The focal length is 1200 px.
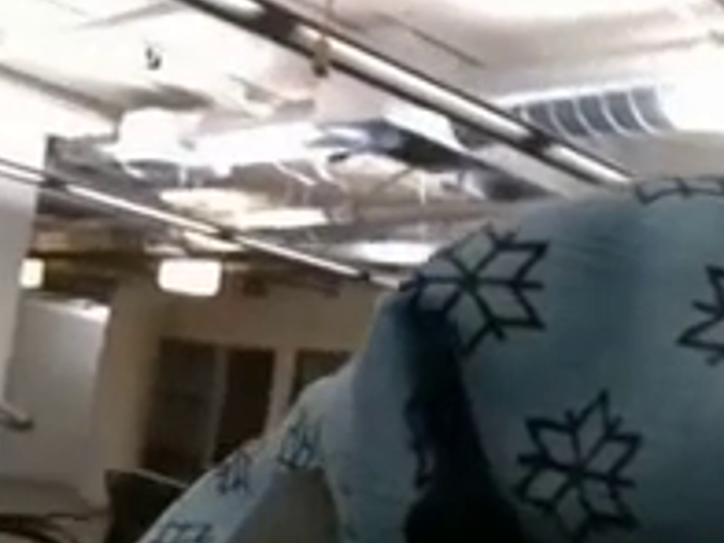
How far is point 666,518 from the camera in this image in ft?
0.274

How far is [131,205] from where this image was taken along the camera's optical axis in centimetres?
482.3

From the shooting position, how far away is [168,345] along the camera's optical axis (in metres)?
4.790

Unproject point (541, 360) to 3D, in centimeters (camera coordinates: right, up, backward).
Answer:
(1.3, -0.7, -9.0)

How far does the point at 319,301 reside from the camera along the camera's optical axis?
4.791 m

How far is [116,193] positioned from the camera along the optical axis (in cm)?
483.1

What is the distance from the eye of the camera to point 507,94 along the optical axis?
4.023 meters

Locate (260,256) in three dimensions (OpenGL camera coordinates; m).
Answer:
(-0.423, 0.059, -4.833)

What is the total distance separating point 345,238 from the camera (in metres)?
4.819

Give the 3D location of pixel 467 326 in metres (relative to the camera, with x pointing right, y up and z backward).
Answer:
(0.008, -0.004, -0.094)

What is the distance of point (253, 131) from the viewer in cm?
479.6

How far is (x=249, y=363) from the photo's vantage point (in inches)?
186.57
